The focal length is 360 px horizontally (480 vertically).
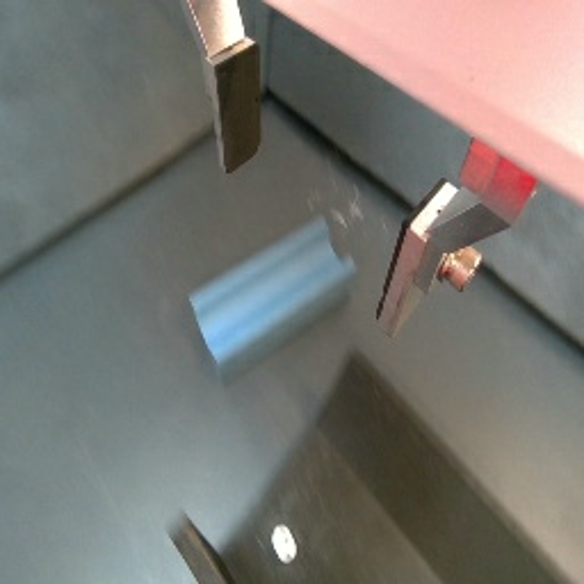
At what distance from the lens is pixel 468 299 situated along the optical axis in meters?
0.25

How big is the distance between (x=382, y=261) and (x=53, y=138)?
0.817 ft

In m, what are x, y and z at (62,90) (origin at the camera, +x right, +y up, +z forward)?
(-0.162, 0.112, 0.258)

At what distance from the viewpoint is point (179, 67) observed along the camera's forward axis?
299 mm

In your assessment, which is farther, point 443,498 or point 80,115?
point 80,115

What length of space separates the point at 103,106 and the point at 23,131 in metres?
0.06

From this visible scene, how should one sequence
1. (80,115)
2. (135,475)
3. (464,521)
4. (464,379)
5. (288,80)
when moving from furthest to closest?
1. (288,80)
2. (80,115)
3. (464,379)
4. (135,475)
5. (464,521)

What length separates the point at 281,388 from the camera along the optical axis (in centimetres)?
21.8

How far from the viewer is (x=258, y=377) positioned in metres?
0.22

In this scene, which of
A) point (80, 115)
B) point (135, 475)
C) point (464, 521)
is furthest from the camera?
point (80, 115)

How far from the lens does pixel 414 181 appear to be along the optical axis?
10.81 inches

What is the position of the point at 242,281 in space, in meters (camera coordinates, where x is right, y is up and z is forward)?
(-0.027, 0.006, 0.228)

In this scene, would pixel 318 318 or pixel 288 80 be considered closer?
pixel 318 318

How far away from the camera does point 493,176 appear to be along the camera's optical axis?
83 millimetres

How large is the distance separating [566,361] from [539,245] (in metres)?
0.06

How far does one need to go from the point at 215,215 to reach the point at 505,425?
22.5cm

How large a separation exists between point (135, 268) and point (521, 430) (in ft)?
0.86

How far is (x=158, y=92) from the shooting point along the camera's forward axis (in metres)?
0.29

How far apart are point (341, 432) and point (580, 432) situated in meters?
0.14

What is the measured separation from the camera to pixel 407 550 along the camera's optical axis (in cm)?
17.4

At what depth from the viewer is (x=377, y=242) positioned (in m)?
0.27

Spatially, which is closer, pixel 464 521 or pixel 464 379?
pixel 464 521

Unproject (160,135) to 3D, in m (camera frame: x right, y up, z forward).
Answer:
(-0.104, 0.099, 0.296)
